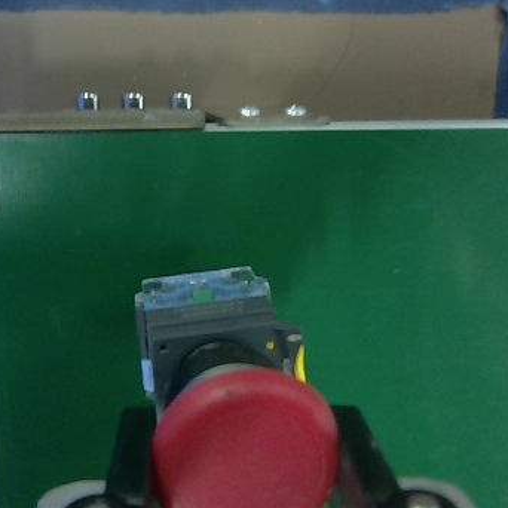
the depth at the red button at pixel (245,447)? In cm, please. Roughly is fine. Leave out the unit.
14
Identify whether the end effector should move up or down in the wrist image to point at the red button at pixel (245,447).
up
